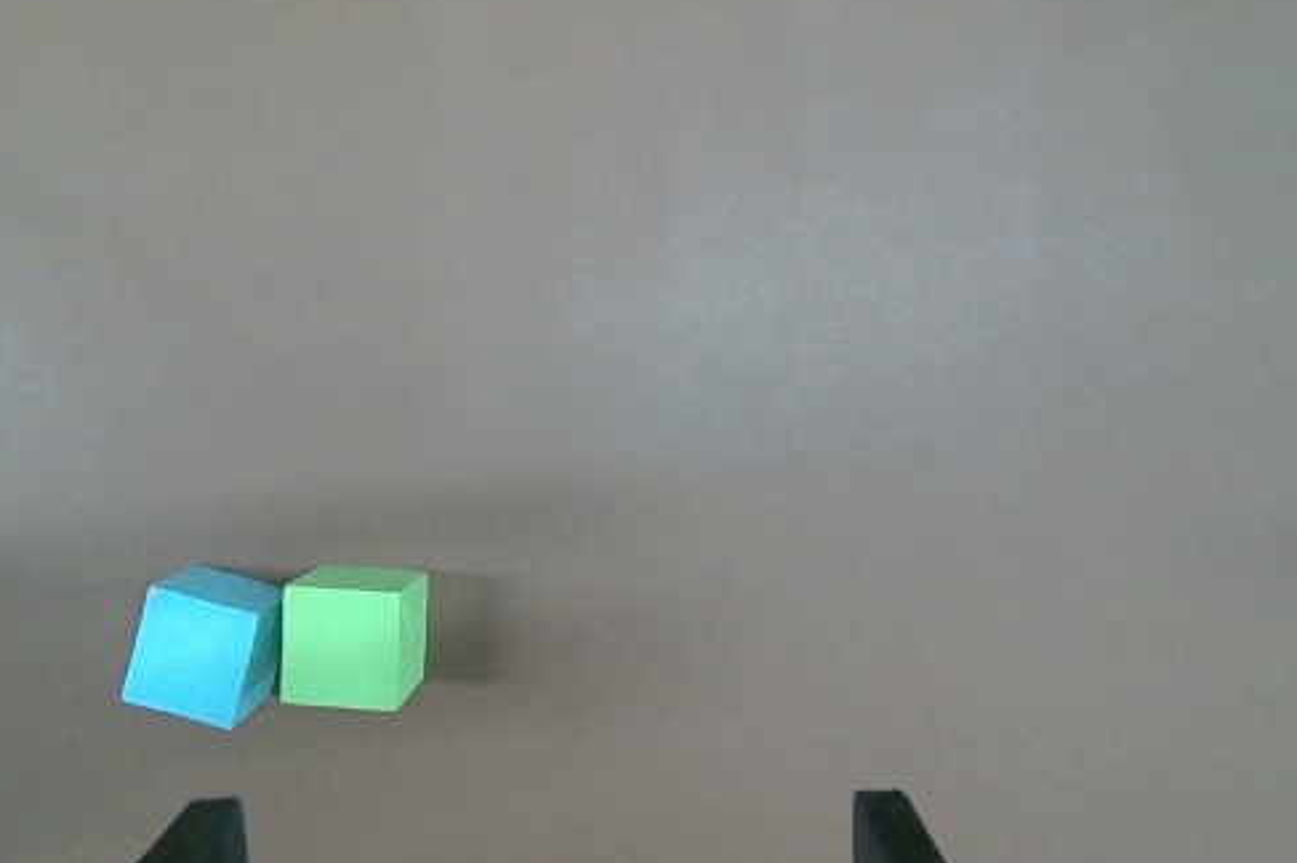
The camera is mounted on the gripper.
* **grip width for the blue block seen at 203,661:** 7.1 centimetres.
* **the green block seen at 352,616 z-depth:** 51.1 centimetres.
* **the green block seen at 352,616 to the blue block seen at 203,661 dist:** 8.0 centimetres.
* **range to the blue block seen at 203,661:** 51.6 centimetres.
